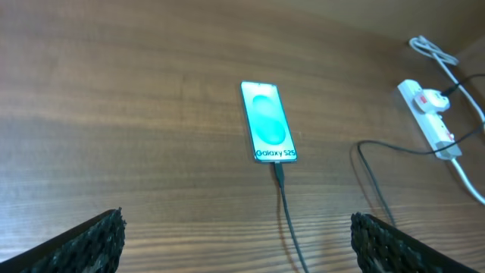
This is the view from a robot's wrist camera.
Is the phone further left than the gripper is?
No.
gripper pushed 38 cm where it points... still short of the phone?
No.
